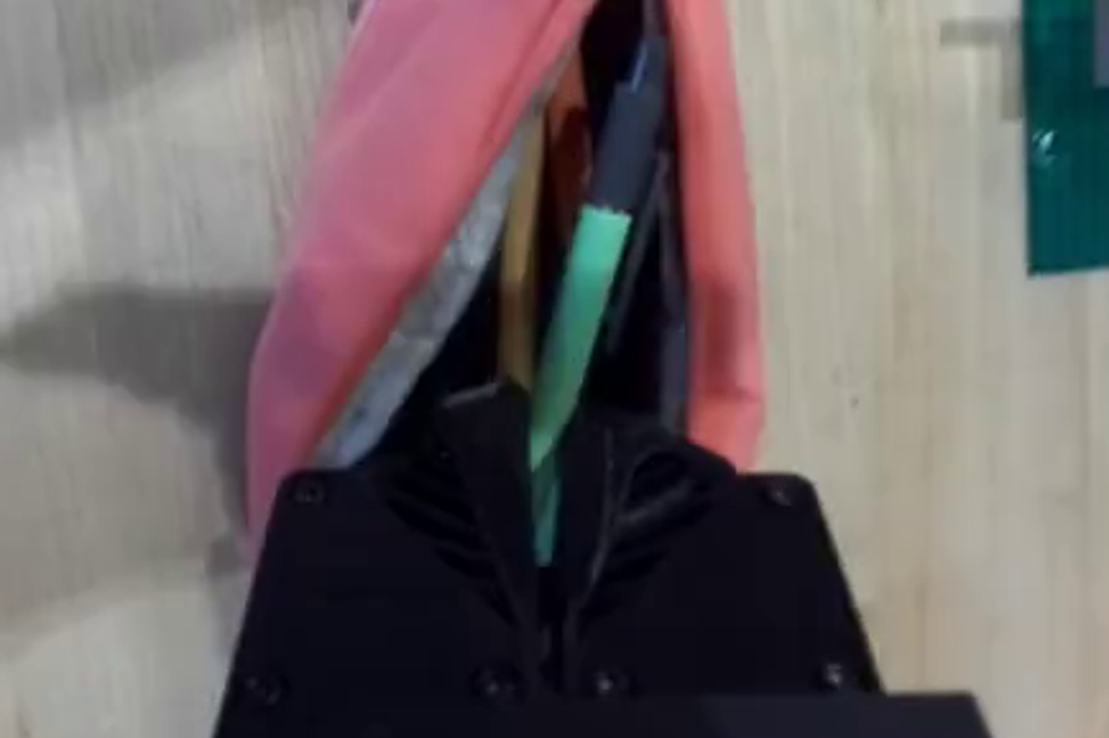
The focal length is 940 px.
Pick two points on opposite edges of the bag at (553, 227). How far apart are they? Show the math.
True size ≈ 9.8 cm
Opposite edges: (297, 227), (752, 227)
Size in pixels = 752 - 297 = 455 px
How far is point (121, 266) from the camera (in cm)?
24.0
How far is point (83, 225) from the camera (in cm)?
23.7
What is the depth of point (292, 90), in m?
0.25
